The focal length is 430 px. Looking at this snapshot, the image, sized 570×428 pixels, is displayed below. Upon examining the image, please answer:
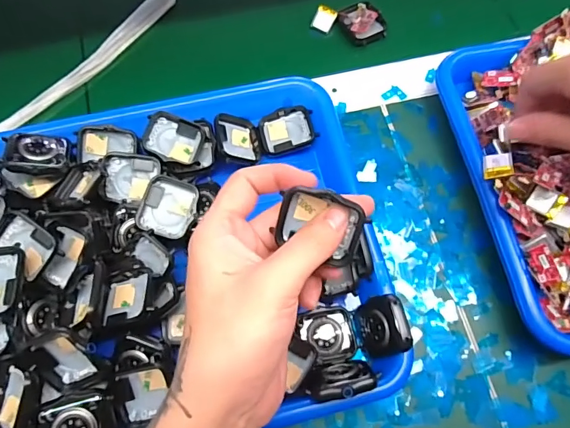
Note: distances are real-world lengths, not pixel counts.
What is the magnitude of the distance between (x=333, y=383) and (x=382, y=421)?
0.057 m

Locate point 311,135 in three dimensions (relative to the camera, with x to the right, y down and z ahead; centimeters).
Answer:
(2.1, -6.4, 34.8)

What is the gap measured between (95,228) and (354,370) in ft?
0.637

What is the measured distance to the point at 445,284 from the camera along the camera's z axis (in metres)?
0.324

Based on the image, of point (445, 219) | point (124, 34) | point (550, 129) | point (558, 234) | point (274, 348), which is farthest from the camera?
point (124, 34)

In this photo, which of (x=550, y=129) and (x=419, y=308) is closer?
(x=550, y=129)

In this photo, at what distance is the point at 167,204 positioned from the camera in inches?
12.32

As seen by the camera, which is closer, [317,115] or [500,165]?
[500,165]

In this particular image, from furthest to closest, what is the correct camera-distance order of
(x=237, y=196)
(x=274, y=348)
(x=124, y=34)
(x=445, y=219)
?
(x=124, y=34), (x=445, y=219), (x=237, y=196), (x=274, y=348)

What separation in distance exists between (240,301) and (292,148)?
0.186m

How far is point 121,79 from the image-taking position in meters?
0.453

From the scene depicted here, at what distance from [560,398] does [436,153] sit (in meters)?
0.201

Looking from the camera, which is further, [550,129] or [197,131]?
[197,131]

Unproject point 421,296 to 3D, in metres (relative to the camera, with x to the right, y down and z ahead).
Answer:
(0.103, 0.062, 0.321)

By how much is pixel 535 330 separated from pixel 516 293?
2.6 centimetres

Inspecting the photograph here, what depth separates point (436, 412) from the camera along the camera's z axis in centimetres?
29.4

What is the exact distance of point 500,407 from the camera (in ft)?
0.966

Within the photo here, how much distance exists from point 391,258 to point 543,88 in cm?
15.2

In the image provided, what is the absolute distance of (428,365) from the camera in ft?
0.998

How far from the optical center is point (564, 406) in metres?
0.297

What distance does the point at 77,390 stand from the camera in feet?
0.862

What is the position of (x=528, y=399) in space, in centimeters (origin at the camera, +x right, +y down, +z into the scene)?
(17.0, 12.9, 29.7)

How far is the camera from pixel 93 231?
282 millimetres
